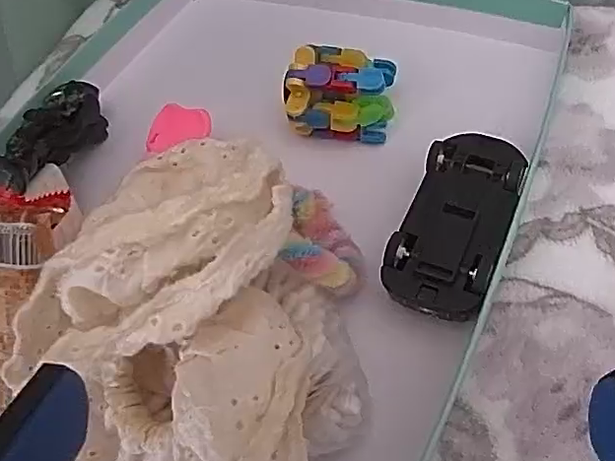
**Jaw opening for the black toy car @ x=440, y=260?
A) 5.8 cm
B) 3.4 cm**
B

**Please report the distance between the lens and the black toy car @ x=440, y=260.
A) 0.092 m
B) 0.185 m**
B

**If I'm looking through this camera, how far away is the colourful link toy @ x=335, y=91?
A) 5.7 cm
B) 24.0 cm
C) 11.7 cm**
B

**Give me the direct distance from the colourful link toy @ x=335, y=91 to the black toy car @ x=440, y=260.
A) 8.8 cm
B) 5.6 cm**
A

